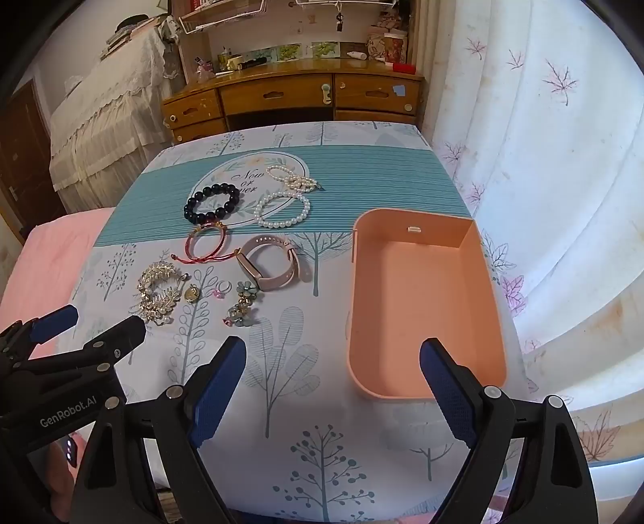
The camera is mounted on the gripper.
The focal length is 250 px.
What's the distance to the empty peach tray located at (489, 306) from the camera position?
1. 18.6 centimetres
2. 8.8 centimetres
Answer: 1. 18.6 centimetres
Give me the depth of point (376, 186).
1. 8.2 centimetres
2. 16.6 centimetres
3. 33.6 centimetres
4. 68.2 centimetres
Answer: 3. 33.6 centimetres
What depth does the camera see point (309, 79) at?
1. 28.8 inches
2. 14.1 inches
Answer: 1. 28.8 inches
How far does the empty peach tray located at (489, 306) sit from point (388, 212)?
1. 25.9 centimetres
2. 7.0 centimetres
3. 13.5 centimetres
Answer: 3. 13.5 centimetres
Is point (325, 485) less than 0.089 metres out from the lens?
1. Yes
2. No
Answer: 2. No
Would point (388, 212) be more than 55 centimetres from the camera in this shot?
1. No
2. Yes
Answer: 1. No
